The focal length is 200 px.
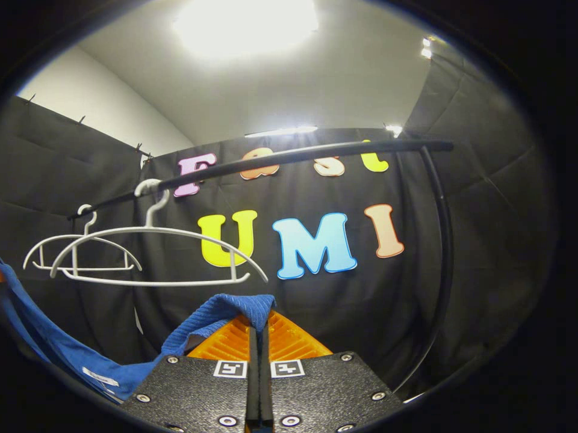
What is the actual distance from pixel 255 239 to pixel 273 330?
2.764 ft

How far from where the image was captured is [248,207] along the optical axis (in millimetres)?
1020

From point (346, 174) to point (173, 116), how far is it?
7.786 ft

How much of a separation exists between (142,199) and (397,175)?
163.1 centimetres

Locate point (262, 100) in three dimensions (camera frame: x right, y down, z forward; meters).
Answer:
(-0.267, -1.654, 2.009)

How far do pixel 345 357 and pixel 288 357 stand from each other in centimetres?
2.9

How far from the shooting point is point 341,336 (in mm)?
721

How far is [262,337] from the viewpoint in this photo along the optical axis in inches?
3.76

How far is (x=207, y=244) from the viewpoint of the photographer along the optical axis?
3.065ft

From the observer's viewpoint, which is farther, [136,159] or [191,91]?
[191,91]

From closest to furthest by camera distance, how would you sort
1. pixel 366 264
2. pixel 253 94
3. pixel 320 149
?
pixel 320 149 → pixel 366 264 → pixel 253 94

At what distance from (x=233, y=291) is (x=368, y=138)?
1.34m

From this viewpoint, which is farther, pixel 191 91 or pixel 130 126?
pixel 191 91

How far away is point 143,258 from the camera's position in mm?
862

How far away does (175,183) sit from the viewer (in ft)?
0.82

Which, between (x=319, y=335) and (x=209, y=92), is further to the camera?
(x=209, y=92)

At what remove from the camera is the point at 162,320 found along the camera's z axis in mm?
719

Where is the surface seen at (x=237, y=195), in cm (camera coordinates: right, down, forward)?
(-28.8, -13.4, 105.8)

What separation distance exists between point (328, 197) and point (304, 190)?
131 mm

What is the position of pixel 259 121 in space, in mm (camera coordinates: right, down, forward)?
(-371, -1572, 2489)

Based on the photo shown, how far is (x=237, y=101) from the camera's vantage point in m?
1.95

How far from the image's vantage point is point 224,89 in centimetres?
167.3

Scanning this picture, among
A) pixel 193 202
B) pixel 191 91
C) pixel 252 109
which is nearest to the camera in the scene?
pixel 193 202
